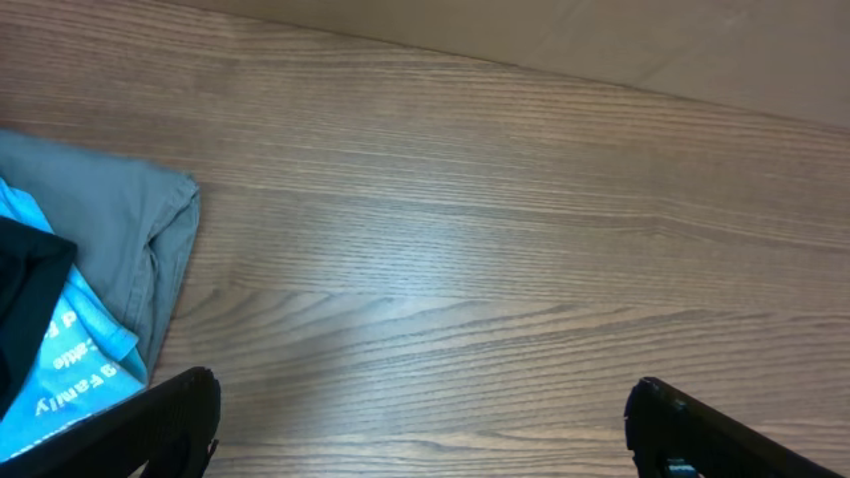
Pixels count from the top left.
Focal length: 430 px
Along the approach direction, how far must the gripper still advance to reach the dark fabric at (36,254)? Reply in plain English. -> Projected onto the approach axis, the distance from the fingertips to the dark fabric at (36,254) comes to 0.137 meters.
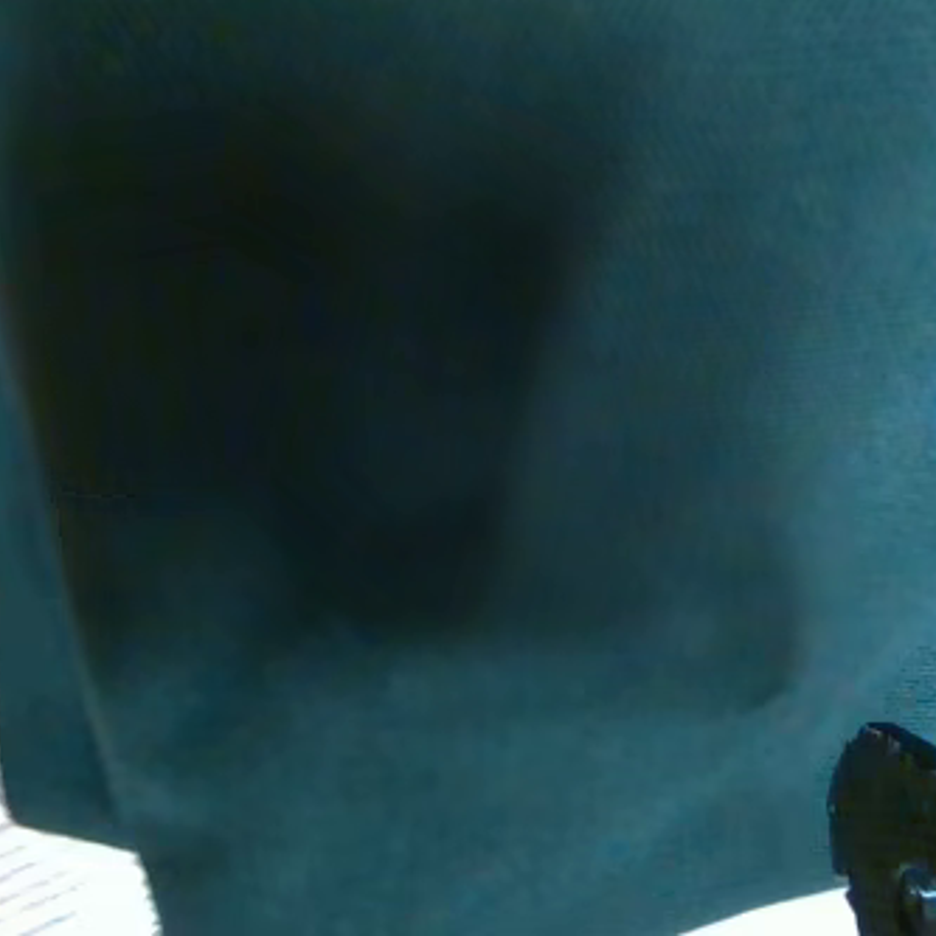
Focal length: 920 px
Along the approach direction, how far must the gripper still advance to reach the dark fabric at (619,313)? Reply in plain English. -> Projected onto the approach axis, the distance from the fingertips to the dark fabric comes to 0.049 meters.
